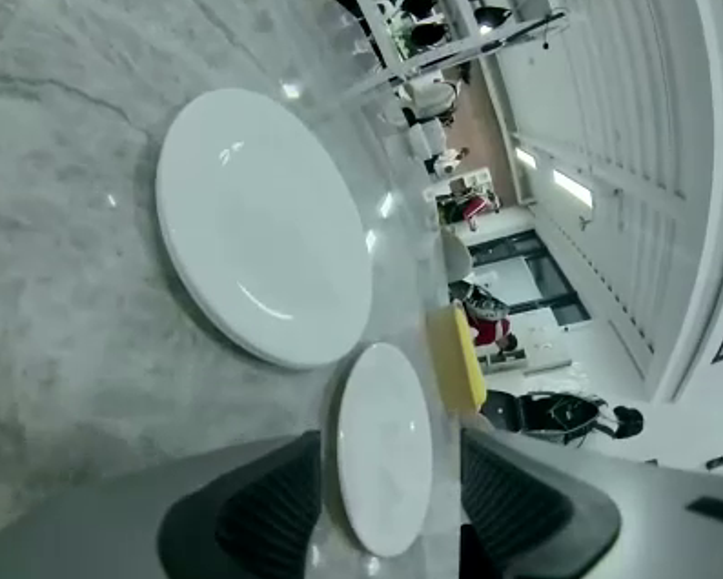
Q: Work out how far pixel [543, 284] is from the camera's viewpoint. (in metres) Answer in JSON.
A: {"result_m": 3.652}
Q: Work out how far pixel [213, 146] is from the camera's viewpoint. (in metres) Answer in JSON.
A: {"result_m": 0.105}
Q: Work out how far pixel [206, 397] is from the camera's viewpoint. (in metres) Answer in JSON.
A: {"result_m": 0.089}
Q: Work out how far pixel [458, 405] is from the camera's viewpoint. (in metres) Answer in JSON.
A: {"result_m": 0.365}
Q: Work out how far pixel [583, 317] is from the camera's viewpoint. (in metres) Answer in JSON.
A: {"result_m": 3.123}
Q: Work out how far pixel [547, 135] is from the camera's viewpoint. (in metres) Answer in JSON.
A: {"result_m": 3.413}
